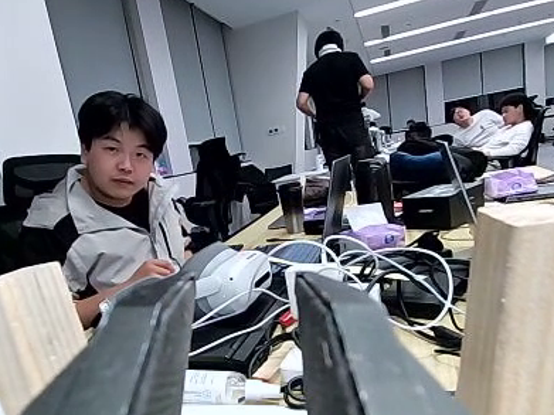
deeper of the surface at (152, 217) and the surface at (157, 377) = The surface at (152, 217)
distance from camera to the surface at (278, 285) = 29 inches
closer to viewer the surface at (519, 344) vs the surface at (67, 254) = The surface at (519, 344)
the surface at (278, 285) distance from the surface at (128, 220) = 19 inches
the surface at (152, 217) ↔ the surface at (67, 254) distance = 8 inches
